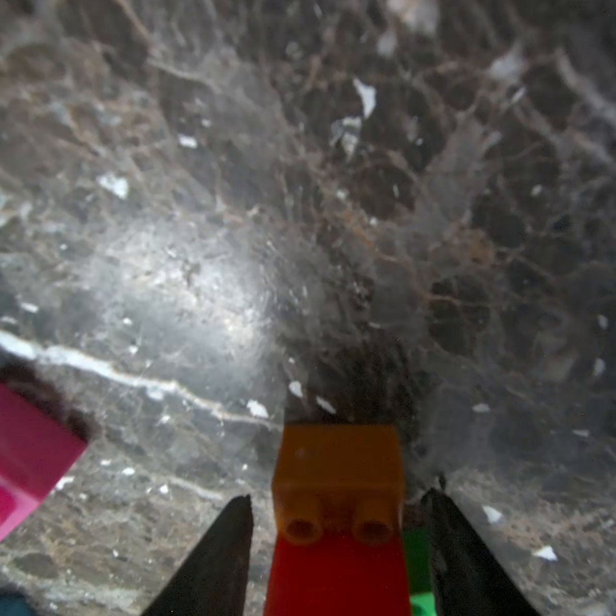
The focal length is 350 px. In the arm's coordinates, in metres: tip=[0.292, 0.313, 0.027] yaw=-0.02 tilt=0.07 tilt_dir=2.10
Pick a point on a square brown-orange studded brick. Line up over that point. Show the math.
Square brown-orange studded brick: at (339, 459)
Going straight down, the gripper lands at: (336, 513)
Gap right in the image ~ 0.002 m
Gap up in the image ~ 0.019 m
Image right, in the arm's axes = (cos(yaw), sin(yaw)) = (cos(-0.02), sin(-0.02)) = (1.000, -0.020)
Image up, in the arm's axes = (-sin(yaw), cos(yaw)) = (0.020, 1.000)
Move = gap right * image right + gap up * image up = 0.002 * (1.000, -0.020) + 0.019 * (0.020, 1.000) = (0.002, 0.019) m
Goal = tip + move = (0.292, 0.313) + (0.002, 0.019) = (0.294, 0.332) m
Distance to move = sqrt(0.002**2 + 0.019**2) = 0.019 m
Lined up already (within 0.02 m)? 0.019 < 0.02, so yes
